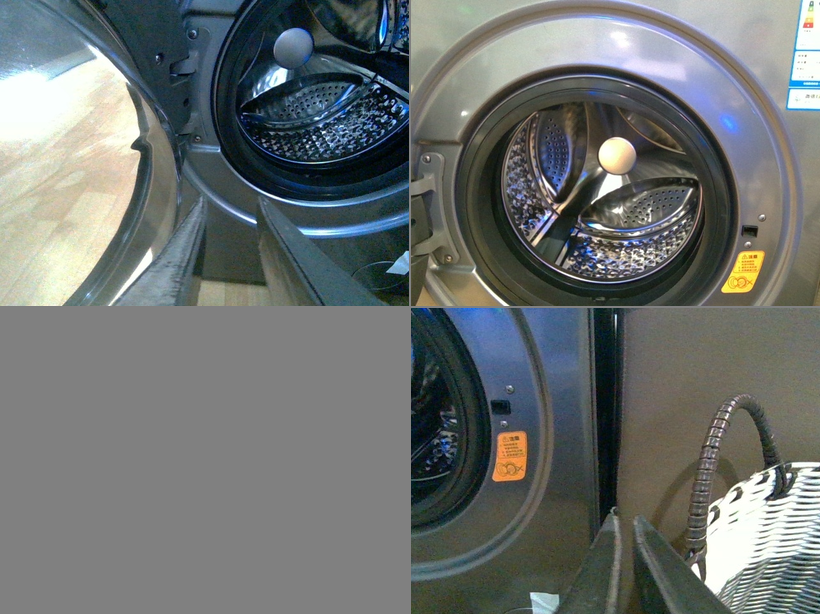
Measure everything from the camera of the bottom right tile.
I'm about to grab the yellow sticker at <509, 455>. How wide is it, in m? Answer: 0.033 m.
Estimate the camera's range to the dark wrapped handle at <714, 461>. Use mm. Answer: 199 mm.
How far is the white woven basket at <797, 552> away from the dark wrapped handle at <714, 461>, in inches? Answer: 9.4 in.
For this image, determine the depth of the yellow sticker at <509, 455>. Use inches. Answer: 13.6 in.
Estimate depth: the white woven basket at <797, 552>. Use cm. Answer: 35.5 cm.
